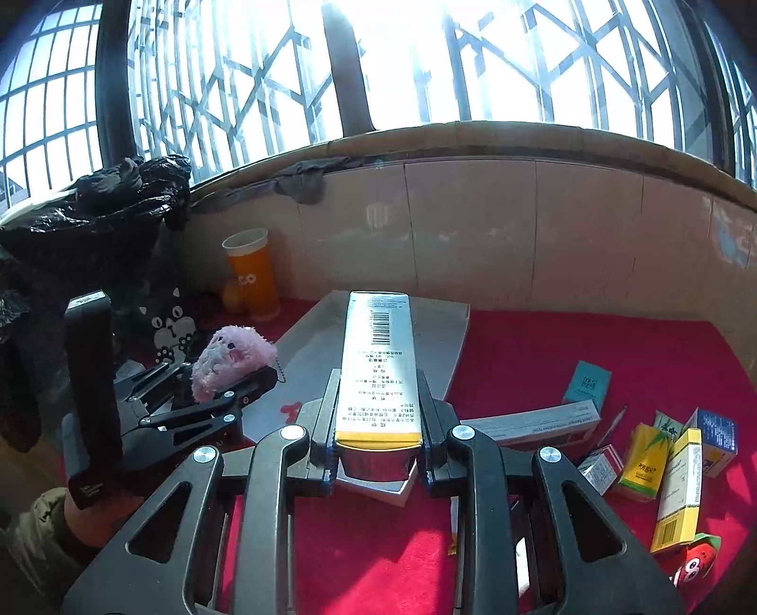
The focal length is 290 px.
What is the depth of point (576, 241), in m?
0.365
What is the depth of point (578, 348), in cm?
35.0
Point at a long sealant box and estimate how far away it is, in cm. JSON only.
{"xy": [377, 436], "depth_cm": 7.3}
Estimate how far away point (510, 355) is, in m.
0.373
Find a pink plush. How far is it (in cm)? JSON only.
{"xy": [235, 353], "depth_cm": 19.2}
